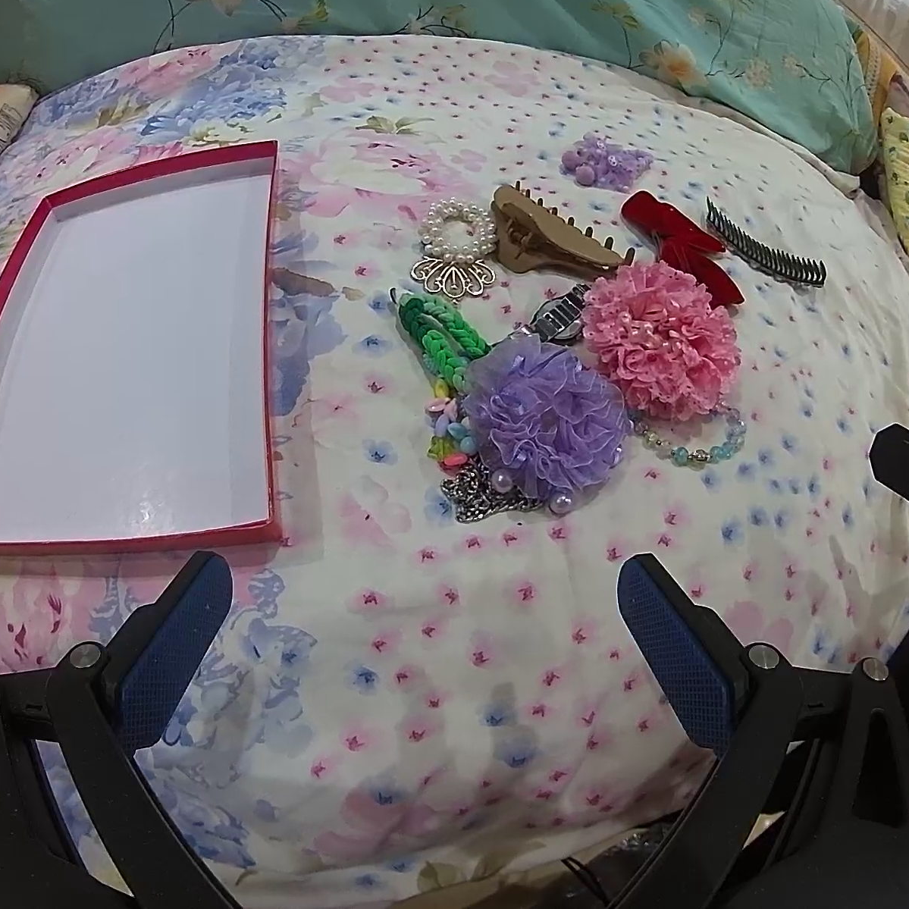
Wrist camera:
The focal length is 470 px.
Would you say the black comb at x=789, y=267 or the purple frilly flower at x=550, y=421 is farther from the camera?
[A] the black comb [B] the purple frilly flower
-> [A]
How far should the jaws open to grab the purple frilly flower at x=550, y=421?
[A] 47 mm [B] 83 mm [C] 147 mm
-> [B]
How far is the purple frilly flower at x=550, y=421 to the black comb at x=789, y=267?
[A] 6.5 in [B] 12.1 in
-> [B]
